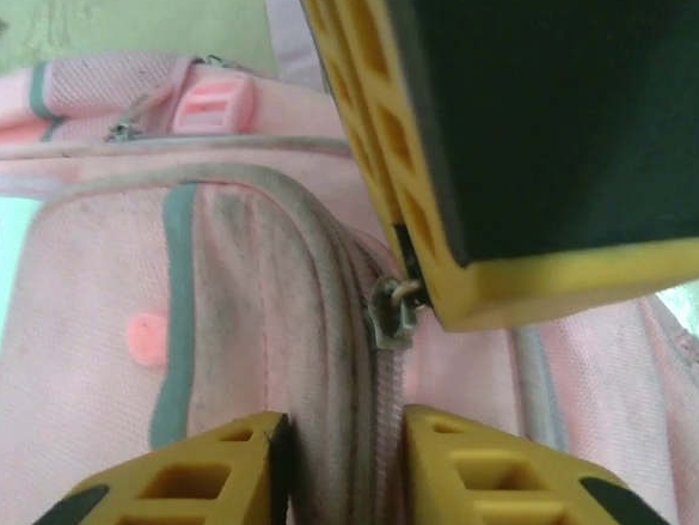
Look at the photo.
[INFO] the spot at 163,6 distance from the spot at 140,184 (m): 0.22
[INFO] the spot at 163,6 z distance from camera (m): 0.29
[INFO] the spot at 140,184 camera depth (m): 0.13
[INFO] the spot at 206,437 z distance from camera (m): 0.08
